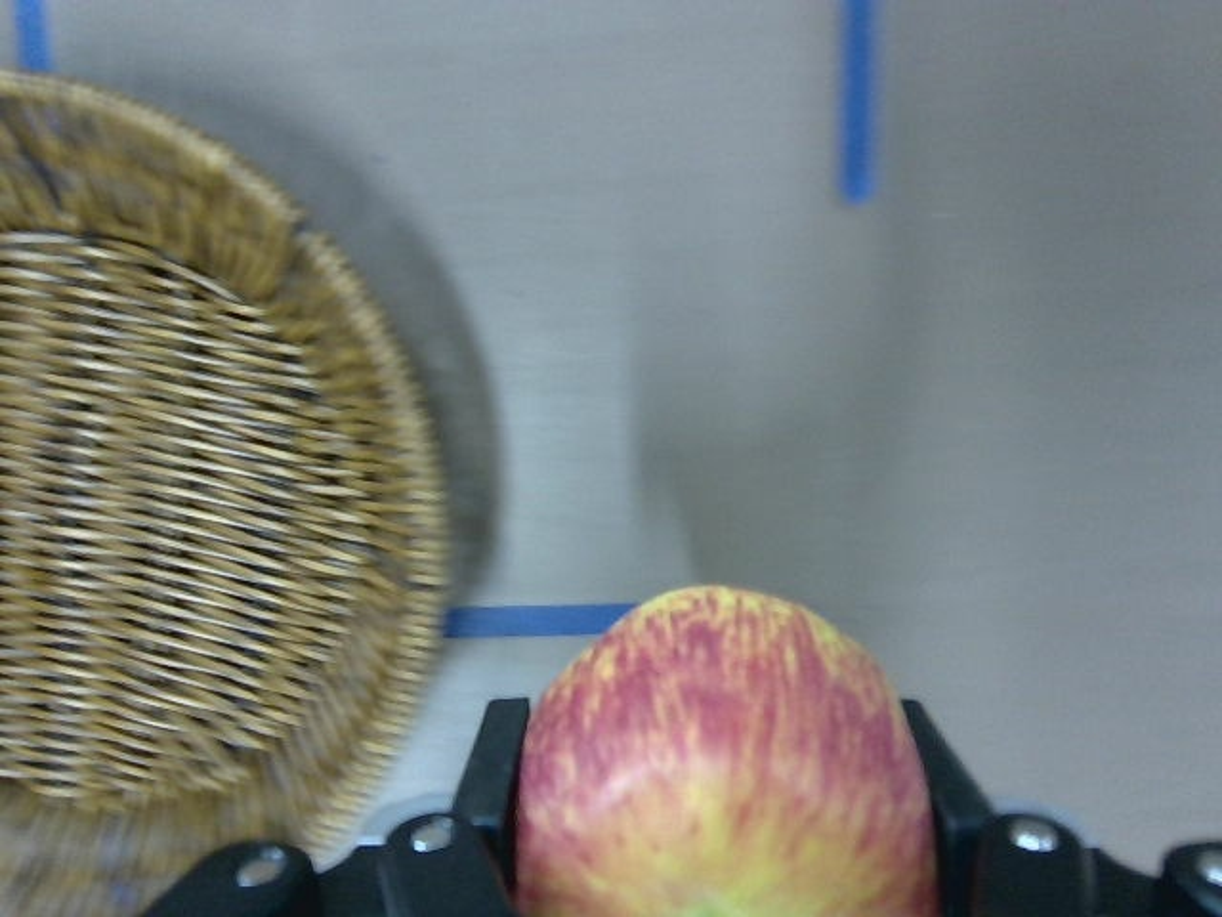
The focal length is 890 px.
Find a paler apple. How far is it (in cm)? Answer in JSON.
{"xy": [722, 763], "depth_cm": 10.7}
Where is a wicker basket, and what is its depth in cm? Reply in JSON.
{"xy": [222, 488], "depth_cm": 26.6}
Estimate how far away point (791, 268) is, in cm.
25.2
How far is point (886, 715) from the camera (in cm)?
11.9
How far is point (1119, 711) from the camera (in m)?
0.269
